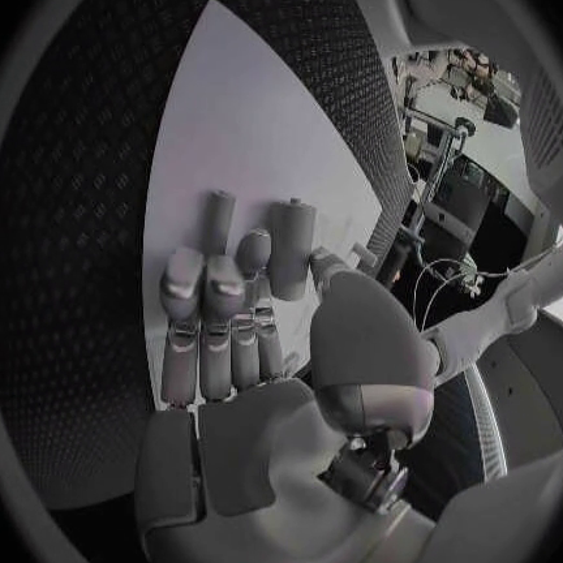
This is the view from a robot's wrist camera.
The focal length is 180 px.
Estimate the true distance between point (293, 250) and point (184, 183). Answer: 0.080 m
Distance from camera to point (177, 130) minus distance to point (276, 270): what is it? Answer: -0.068 m
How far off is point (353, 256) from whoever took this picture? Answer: 0.312 m
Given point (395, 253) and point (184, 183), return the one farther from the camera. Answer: point (395, 253)
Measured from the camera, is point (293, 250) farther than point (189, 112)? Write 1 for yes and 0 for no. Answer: 1
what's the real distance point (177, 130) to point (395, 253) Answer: 1.530 m
